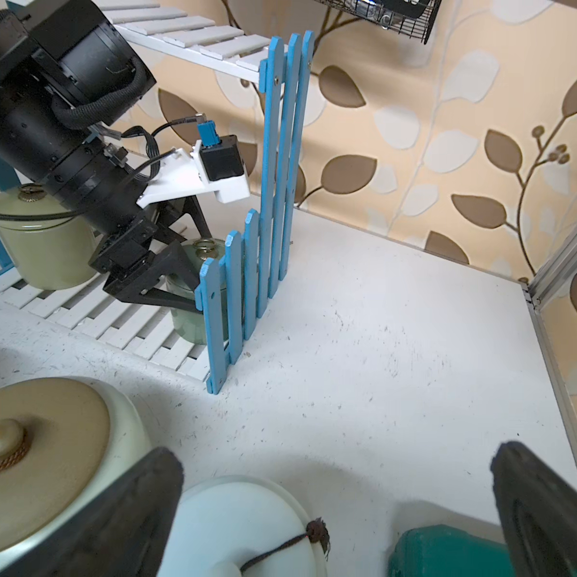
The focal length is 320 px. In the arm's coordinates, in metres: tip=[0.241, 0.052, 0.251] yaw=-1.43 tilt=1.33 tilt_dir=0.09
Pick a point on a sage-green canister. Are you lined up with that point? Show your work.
Sage-green canister: at (50, 247)
Where the gripper would land if lowered vertically: (287, 568)
Offset right in the image ≈ -0.280 m
Offset up in the image ≈ 0.244 m
Image right, in the arm's axes = (cos(yaw), sin(yaw)) = (cos(-1.43), sin(-1.43)) = (0.140, -0.990)
Image up, in the arm's axes = (-sin(yaw), cos(yaw)) = (0.990, 0.140)
Move = offset right × image right + offset up × image up = -0.280 × (0.140, -0.990) + 0.244 × (0.990, 0.140) = (0.202, 0.311) m
Target = tip + move = (0.241, 0.052) + (0.202, 0.311) = (0.443, 0.363) m
Distance to move = √(0.202² + 0.311²) = 0.371 m
Lined up (within 0.02 m)? 0.371 ≥ 0.02, so no
